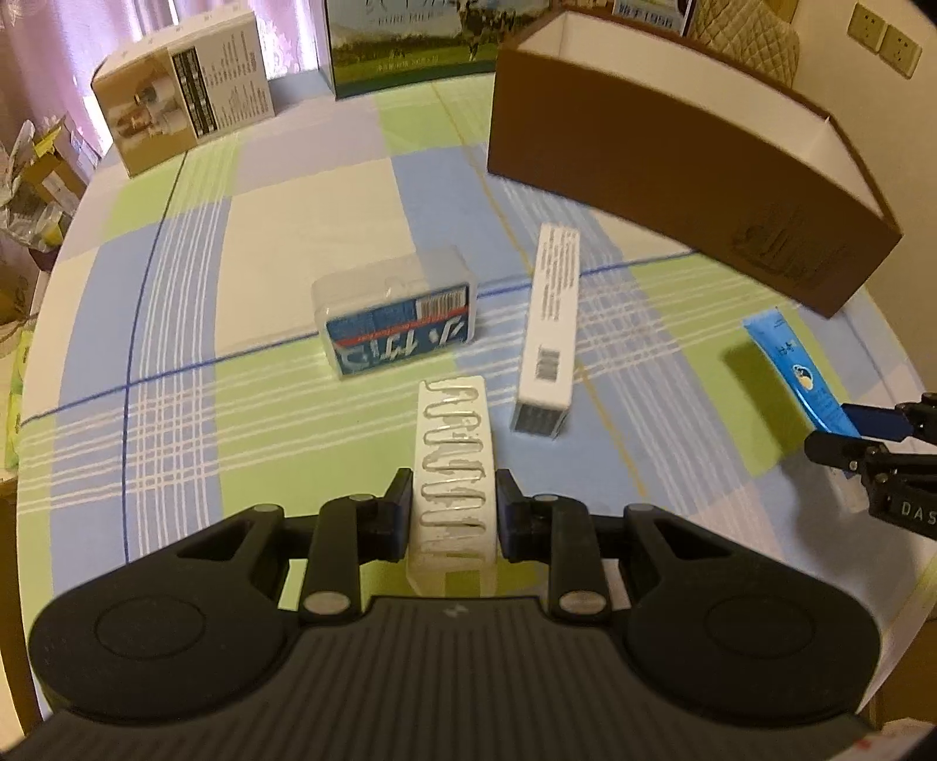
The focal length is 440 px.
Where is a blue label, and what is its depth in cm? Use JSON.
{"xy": [414, 326], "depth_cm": 23.0}
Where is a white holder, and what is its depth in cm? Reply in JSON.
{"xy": [454, 516], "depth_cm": 12.9}
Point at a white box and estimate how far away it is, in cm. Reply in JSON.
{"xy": [548, 357], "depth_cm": 21.3}
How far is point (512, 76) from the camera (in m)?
0.258
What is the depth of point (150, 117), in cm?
31.0
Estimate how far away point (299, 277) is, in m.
0.285
